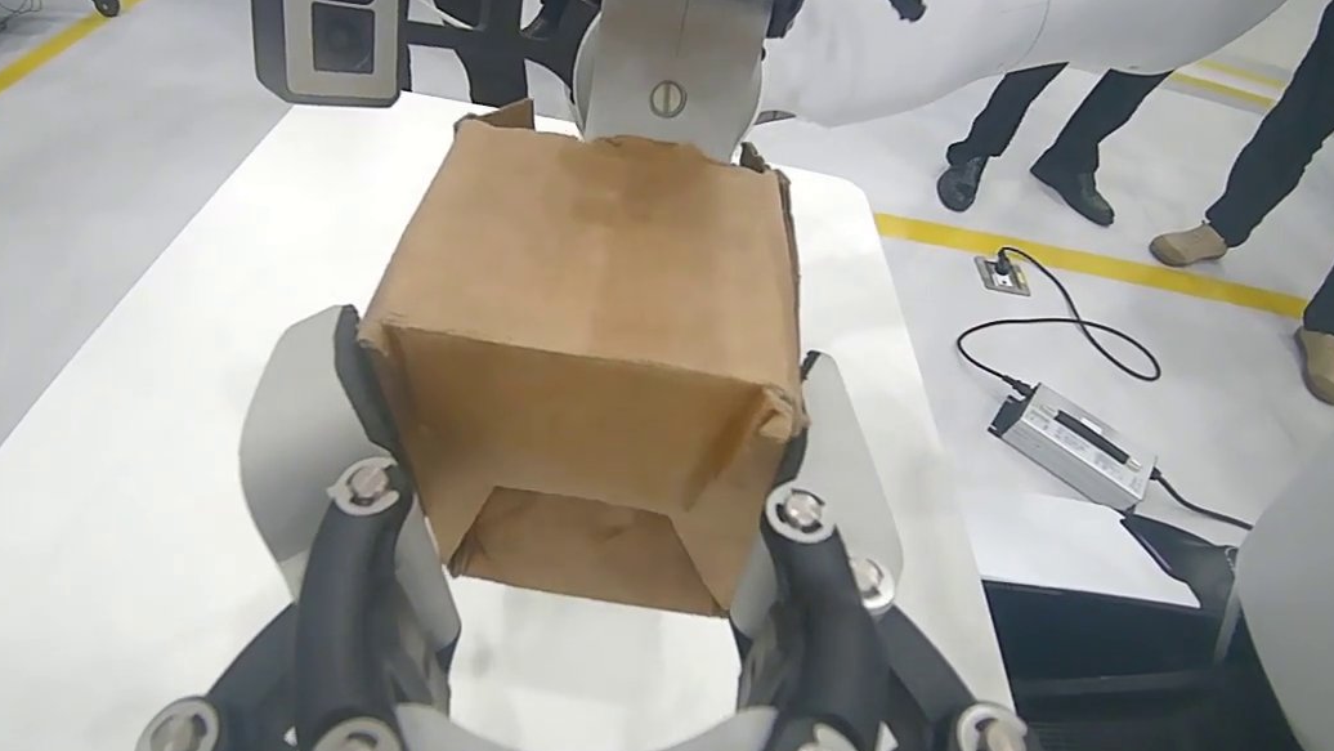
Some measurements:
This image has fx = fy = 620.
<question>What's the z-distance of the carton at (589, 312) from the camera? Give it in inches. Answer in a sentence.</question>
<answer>The z-distance from the camera to the carton at (589, 312) is 4.2 inches.</answer>
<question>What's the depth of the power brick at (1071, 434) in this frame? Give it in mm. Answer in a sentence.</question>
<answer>Looking through the camera, the power brick at (1071, 434) is about 1146 millimetres away.</answer>
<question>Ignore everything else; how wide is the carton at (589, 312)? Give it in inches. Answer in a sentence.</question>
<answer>Width-wise, the carton at (589, 312) comes in at 2.9 inches.</answer>
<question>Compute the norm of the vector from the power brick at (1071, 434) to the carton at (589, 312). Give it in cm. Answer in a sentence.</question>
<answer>distance from the power brick at (1071, 434) to the carton at (589, 312) is roughly 139.8 centimetres</answer>
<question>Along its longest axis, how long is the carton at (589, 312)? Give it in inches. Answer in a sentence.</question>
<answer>The longest measurement of the carton at (589, 312) is around 4.1 inches.</answer>
